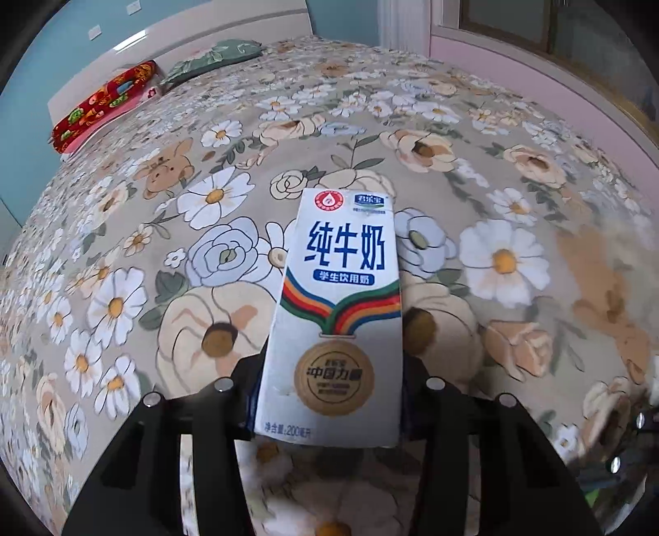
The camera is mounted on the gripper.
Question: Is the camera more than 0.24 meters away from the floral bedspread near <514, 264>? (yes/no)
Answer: no

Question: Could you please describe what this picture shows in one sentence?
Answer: A white carton with Chinese writing and colourful stripes lies on a flower-patterned bedspread between two black gripper fingers, with pillows or cushions at the far end of the bed.

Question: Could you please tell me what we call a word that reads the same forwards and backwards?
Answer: A palindrome

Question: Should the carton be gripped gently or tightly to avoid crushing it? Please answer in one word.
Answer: Gently

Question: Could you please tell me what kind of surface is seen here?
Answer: A bed with a floral cover

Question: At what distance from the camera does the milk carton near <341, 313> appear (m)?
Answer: 0.093 meters

